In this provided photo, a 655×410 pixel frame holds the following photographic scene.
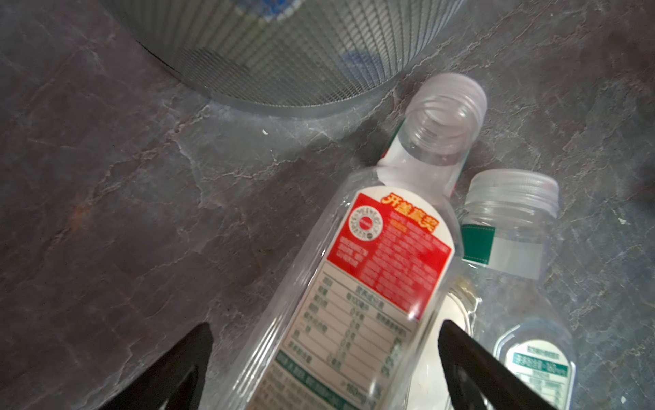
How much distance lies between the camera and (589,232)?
17.5cm

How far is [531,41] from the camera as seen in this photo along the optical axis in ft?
0.570

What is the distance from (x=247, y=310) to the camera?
0.136 meters

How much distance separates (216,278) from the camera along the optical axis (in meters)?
0.134

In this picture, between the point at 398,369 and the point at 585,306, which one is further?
the point at 585,306

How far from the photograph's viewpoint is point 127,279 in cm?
12.7

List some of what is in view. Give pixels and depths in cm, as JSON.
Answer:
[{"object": "bench", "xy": [106, 178], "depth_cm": 12.7}]

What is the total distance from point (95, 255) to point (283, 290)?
0.103m

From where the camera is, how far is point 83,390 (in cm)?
12.2

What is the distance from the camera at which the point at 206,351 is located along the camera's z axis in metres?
0.092

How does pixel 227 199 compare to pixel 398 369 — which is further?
pixel 227 199

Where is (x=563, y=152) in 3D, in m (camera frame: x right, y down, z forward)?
(0.181, -0.036, 0.174)

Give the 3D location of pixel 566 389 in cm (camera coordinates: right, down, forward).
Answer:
(10.3, 7.4, 9.7)

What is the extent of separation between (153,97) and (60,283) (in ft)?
0.346

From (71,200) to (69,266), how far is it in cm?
3.3

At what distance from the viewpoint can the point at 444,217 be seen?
9.3 centimetres

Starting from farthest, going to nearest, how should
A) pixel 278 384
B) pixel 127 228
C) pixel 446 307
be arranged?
pixel 446 307 → pixel 127 228 → pixel 278 384

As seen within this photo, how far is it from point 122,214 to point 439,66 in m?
0.218
